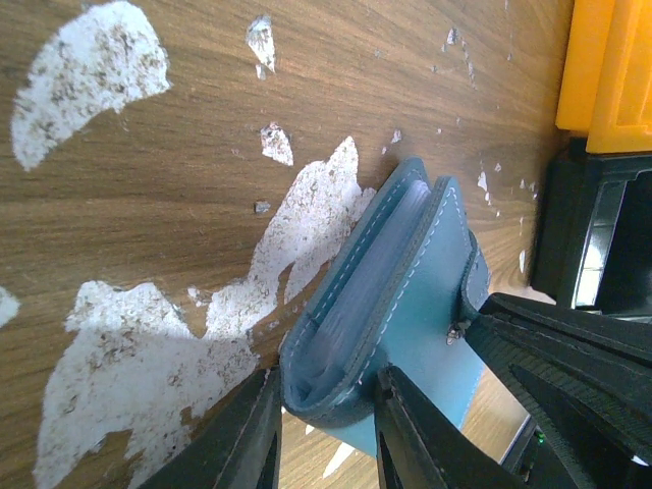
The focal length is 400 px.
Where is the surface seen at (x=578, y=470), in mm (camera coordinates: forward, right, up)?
(112, 72, -63)

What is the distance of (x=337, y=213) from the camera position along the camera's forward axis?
0.104 meters

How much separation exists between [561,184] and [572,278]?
0.062m

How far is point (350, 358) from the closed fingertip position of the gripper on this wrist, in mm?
13

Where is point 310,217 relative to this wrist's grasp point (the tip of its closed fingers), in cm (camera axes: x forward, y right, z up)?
(0.1, -0.4, 4.2)

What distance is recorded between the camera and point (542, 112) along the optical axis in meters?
0.231

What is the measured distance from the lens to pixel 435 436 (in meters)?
0.061

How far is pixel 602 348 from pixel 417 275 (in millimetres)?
51

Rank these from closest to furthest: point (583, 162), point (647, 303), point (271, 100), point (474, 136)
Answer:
point (271, 100) < point (474, 136) < point (583, 162) < point (647, 303)

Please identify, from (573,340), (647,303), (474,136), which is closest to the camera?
(573,340)

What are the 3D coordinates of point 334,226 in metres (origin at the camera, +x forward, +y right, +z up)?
(0.104, 0.003, 0.006)

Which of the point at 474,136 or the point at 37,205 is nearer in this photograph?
the point at 37,205

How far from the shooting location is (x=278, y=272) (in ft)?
0.301

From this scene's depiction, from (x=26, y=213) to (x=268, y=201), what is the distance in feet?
0.140

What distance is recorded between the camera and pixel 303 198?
9.2cm

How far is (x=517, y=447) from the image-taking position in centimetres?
42.1

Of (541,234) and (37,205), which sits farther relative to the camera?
(541,234)

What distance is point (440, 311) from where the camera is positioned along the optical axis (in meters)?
0.114

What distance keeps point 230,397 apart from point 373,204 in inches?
2.43

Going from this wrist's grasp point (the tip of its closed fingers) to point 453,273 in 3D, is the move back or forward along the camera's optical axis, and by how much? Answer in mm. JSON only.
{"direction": "forward", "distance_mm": 21}

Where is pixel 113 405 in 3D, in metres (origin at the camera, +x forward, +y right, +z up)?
(0.068, -0.036, -0.027)

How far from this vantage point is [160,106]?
6.3 centimetres

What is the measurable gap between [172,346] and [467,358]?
0.109 meters

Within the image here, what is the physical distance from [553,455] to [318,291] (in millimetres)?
447

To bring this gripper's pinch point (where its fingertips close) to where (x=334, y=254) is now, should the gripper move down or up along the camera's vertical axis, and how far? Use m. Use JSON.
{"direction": "up", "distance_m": 0.033}

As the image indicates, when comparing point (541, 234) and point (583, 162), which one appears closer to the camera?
point (583, 162)

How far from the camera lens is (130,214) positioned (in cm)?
6.3
